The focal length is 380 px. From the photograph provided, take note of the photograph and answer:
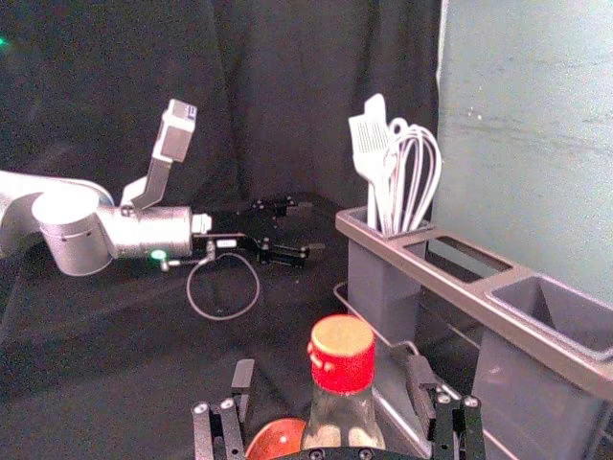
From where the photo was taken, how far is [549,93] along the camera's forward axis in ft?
2.28

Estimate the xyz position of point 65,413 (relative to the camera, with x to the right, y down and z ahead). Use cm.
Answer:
(-22.4, 17.1, 34.9)

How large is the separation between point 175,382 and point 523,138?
0.76 metres

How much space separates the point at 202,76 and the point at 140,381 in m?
0.61

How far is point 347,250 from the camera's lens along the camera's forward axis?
0.64 meters

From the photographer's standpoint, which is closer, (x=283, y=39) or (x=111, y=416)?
(x=111, y=416)

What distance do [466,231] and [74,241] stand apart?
838 mm

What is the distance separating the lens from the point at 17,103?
0.69m

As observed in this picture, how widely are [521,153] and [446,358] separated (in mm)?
553

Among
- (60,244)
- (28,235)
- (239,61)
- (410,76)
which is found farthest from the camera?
(410,76)

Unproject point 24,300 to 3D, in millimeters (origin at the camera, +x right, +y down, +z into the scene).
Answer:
(-398, 98, 529)

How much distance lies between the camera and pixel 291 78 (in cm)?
83.4

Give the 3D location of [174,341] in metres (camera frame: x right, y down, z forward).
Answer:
(-0.152, 0.129, 0.437)

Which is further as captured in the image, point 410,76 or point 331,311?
point 410,76

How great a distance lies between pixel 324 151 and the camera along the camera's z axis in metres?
0.93

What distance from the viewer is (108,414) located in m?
0.35

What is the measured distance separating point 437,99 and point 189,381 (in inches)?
32.41

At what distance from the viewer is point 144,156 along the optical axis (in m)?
0.79

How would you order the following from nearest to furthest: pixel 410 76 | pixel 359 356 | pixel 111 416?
1. pixel 359 356
2. pixel 111 416
3. pixel 410 76

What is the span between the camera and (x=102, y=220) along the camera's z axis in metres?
0.39

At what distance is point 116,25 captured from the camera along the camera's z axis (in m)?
0.69

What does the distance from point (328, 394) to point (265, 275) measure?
0.40 metres

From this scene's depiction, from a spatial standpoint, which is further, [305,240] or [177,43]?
[177,43]
